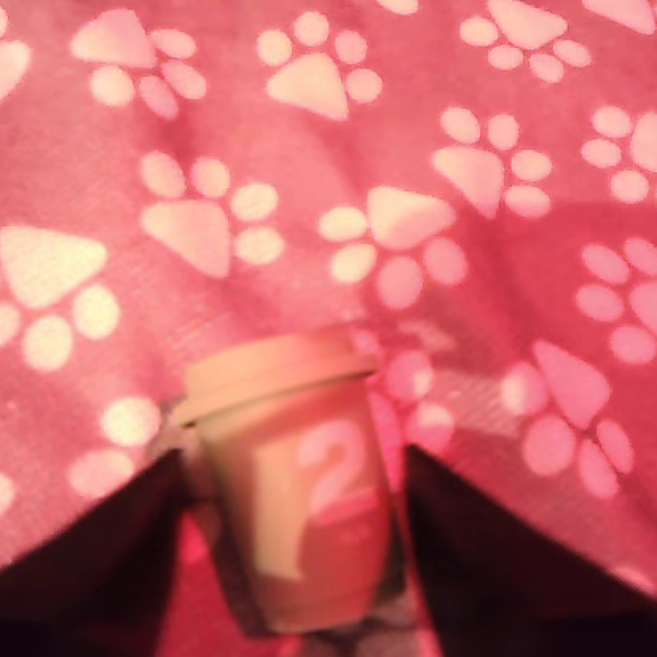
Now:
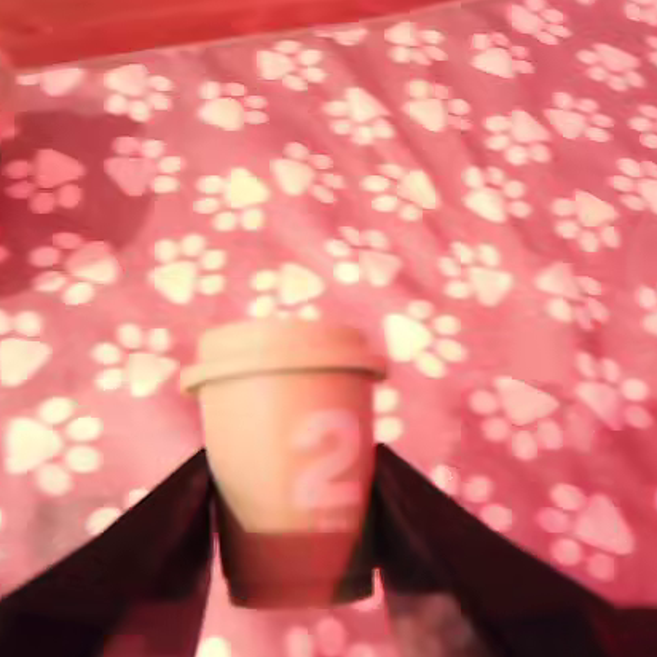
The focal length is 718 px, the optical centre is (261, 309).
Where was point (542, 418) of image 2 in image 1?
[82, 281]
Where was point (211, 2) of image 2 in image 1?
out of view
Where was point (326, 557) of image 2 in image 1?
moved
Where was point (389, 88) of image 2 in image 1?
out of view
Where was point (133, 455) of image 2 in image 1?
out of view
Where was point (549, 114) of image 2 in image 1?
out of view
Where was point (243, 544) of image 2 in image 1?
moved
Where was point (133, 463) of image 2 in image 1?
out of view
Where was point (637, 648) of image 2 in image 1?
on the gripper
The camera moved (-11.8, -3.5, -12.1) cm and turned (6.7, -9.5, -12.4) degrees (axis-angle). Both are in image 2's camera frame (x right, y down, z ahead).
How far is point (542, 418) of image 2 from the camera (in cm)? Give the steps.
Same point in image 1: (82, 281)
Lens distortion: small
With the camera's turn undone = (82, 281) rotated by (-6.7, 9.5, 12.4) degrees = (205, 340)
Disparity in x = 205 - 542 = -337 px
Pixels from centre = 205 - 261 = -56 px
Depth = (focal length * move right - pixels from centre * move ahead) / disparity = (718 * (-11.8) - (-56) * (-12.1)) / (-337) = (-8472.4 - 677.6) / (-337) = -9150 / (-337) = 27.2 cm
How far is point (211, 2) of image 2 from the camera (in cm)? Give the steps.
Same point in image 1: out of view, so can't triangulate
Depth ~ 37.0 cm
